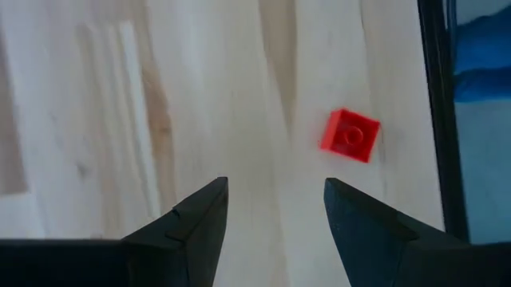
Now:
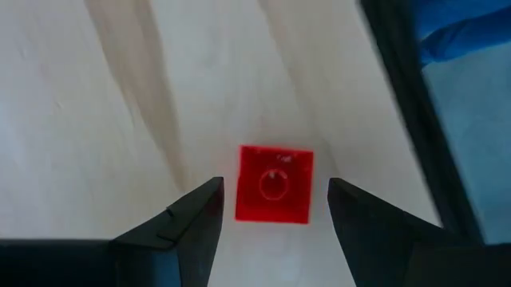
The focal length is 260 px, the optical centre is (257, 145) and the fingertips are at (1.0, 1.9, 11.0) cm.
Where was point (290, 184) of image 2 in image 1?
[363, 138]
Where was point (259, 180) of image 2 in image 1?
[346, 131]
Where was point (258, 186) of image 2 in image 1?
[345, 134]
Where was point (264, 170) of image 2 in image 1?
[350, 126]
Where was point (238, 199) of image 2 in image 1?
[334, 139]
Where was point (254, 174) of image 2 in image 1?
[344, 127]
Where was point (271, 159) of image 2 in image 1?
[356, 121]
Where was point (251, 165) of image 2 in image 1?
[344, 122]
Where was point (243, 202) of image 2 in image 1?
[334, 141]
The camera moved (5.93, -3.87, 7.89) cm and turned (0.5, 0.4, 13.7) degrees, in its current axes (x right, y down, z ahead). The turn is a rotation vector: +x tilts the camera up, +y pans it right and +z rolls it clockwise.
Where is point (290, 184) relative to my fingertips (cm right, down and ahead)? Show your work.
In image 1: (363, 138)
Lens distortion: small
Corrected for the turn = (363, 138) rotated by (-0.5, -0.4, -13.7) degrees = (356, 116)
Parallax in y = 116 - 184 = -68 px
Pixels from centre = 116 - 145 = -29 px
Depth = (focal length * move down - pixels from centre * move ahead) / parallax = (260 * (-3.87) - (-29) * 7.89) / (-68) = (-1006.2 - (-228.81)) / (-68) = -777.39 / (-68) = 11.4 cm
Right of the camera = (x - centre x) * depth / focal length = (290 - 257) * 11.4 / 260 = 1.4 cm
Down from the camera = (y - centre y) * depth / focal length = (184 - 145) * 11.4 / 260 = 1.7 cm
From the fingertips = (right, down, depth) - fingertips = (1.4, 1.7, 11.4) - (1.0, 1.9, 11.0) = (0.4, -0.2, 0.4) cm
If I closed now, would that point be between the fingertips? maybe
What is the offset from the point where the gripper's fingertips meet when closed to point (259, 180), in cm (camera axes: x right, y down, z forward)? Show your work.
In image 1: (346, 131)
Lens distortion: small
Corrected for the turn = (346, 131) rotated by (-0.5, -0.4, -13.7) degrees = (338, 113)
Parallax in x = 338 - 259 = 79 px
Pixels from centre = 338 - 257 = 81 px
Depth = (focal length * move right - pixels from centre * move ahead) / parallax = (260 * 5.93 - 81 * 7.89) / 79 = (1541.8 - 639.09) / 79 = 902.71 / 79 = 11.4 cm
Right of the camera = (x - centre x) * depth / focal length = (259 - 257) * 11.4 / 260 = 0.1 cm
Down from the camera = (y - centre y) * depth / focal length = (180 - 145) * 11.4 / 260 = 1.5 cm
From the fingertips = (right, down, depth) - fingertips = (0.1, 1.5, 11.4) - (1.0, 1.9, 11.0) = (-0.9, -0.4, 0.4) cm
If I closed now, would that point be between the fingertips? maybe
